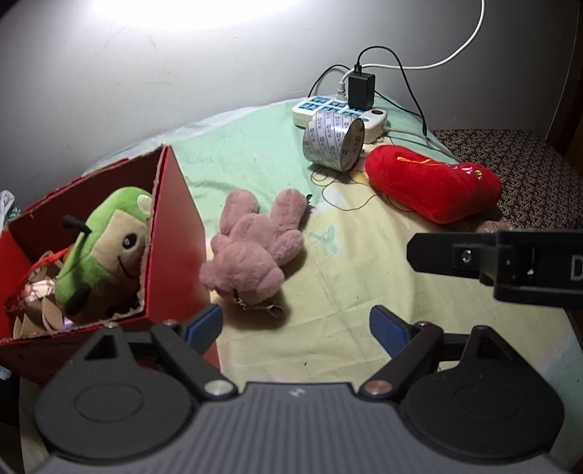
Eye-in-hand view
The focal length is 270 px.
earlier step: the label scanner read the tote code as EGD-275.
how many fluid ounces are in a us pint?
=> 16 fluid ounces
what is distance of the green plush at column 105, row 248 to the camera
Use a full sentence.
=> The distance between the lens and the green plush at column 105, row 248 is 15.9 centimetres.
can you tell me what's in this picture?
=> a black gripper is over a cloth-covered table with some soft toys, a box and a few other items on it.
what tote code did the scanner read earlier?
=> the tote code was EGD-275.
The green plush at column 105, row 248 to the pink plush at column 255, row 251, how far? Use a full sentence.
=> The pink plush at column 255, row 251 lies at a distance from the green plush at column 105, row 248 of about 12.9 centimetres.
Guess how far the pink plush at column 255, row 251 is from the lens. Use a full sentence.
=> Looking through the camera, the pink plush at column 255, row 251 is about 24.1 centimetres away.
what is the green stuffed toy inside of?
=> it's inside the open red box.
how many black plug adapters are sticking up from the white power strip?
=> just one
